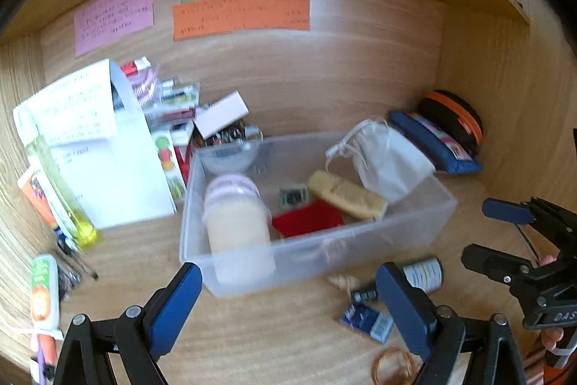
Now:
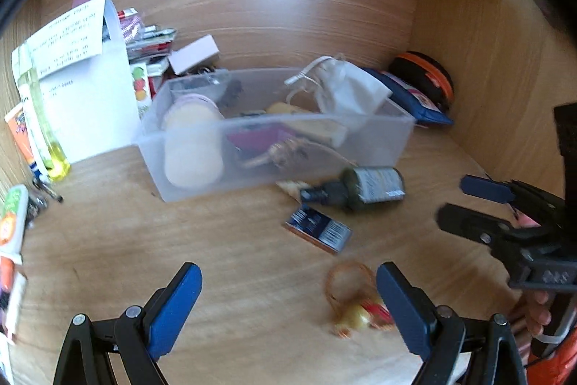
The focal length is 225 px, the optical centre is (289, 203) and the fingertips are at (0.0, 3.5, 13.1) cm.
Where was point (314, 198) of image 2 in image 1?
[365, 299]
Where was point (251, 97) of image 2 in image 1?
[287, 162]
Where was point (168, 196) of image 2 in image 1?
[219, 293]
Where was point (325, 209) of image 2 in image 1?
[373, 304]
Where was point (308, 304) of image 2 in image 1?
out of view
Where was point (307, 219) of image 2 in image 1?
[358, 315]
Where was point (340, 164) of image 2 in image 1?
[385, 249]
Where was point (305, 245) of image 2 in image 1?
[355, 338]
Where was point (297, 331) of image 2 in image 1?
out of view
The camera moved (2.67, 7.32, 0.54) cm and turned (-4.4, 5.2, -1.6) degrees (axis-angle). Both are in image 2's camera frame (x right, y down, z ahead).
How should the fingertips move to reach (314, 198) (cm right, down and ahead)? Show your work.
In image 1: (365, 299)
Lens distortion: too large to triangulate
Depth: about 17.7 cm
Right of the camera = (x - centre x) * depth / focal length = (314 - 289) * 17.7 / 225 = 2.0 cm
Down from the camera = (y - centre y) * depth / focal length = (198 - 203) * 17.7 / 225 = -0.4 cm
From the fingertips = (right, down, depth) - fingertips = (2.0, -0.4, 17.7) - (0.0, 3.5, 13.1) = (2.0, -3.9, 4.6) cm
If I closed now, would that point be between the fingertips? no
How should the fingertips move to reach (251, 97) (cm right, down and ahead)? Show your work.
In image 1: (287, 162)
Lens distortion: too large to triangulate
Depth: about 28.8 cm
Right of the camera: about -5.5 cm
Down from the camera: about -14.9 cm
From the fingertips = (right, down, depth) - fingertips = (-5.5, -14.9, 28.8) - (0.0, 3.5, 13.1) = (-5.5, -18.4, 15.7) cm
If I closed now, would that point be between the fingertips? no
